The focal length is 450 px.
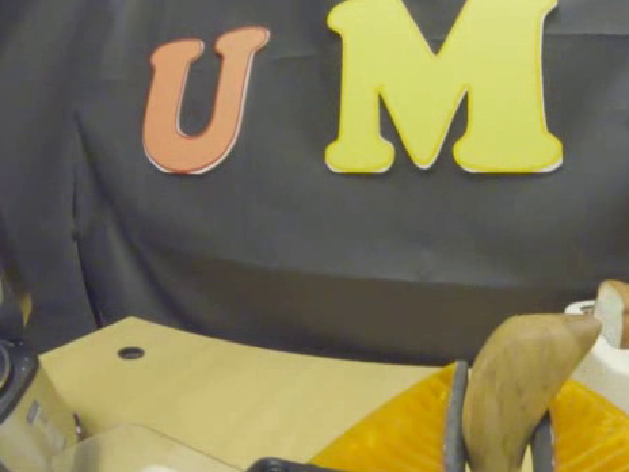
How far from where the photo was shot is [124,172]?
3.134 feet

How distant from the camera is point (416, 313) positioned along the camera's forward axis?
648 mm

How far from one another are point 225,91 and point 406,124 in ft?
1.23

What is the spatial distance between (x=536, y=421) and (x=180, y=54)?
96.7cm

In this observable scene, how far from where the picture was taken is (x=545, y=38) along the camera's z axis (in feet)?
1.60

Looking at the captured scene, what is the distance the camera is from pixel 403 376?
647 mm

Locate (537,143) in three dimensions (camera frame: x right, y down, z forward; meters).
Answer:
(0.286, -0.140, 0.518)

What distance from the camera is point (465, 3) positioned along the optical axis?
0.54m

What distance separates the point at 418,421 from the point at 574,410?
40 millimetres

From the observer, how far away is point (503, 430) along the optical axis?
0.285 feet

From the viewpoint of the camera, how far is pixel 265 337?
2.663 ft

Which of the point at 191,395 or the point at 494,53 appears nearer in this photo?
the point at 494,53

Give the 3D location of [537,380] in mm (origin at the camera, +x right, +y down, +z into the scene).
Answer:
(46, 37, 84)

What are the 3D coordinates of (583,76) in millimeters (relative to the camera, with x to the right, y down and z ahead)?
(337, -241, 470)

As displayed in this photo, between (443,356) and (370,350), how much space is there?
0.398 feet

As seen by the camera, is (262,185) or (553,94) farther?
(262,185)

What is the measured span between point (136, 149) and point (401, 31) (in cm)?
63.9

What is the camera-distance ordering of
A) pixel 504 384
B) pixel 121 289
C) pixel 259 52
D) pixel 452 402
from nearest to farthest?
pixel 504 384 → pixel 452 402 → pixel 259 52 → pixel 121 289

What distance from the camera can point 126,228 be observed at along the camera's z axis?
98.3 centimetres

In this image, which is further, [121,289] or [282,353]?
[121,289]

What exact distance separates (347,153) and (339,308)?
274 millimetres

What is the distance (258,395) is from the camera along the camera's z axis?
24.76 inches

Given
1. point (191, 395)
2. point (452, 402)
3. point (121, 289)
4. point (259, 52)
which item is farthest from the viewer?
point (121, 289)
